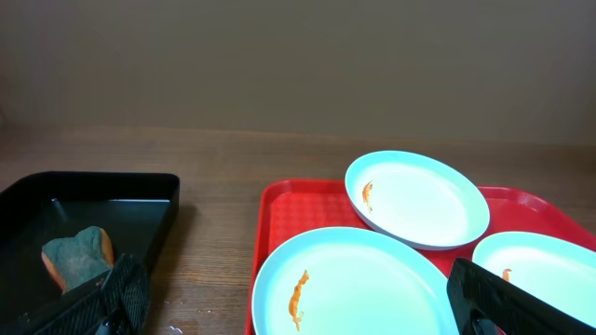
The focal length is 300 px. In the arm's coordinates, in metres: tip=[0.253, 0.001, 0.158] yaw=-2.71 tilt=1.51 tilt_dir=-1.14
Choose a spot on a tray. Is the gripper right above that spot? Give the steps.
Tray: pixel (290, 199)
Where the gripper would land: below the image
Gap right in the image ≈ -0.002 m
Gap up in the image ≈ 0.278 m
Image right, in the arm's axes = (cos(yaw), sin(yaw)) = (cos(-2.71), sin(-2.71)) = (-0.908, -0.418)
Image up, in the arm's axes = (-sin(yaw), cos(yaw)) = (0.418, -0.908)
Move = gap right · image right + gap up · image up = -0.002 · (-0.908, -0.418) + 0.278 · (0.418, -0.908) = (0.118, -0.252) m
New position = tip + move = (0.253, 0.001) + (0.118, -0.252) = (0.371, -0.251) m
Length of the move = √(0.118² + (-0.252)²) = 0.278 m
Lined up (within 0.02 m)? 0.278 ≥ 0.02, so no
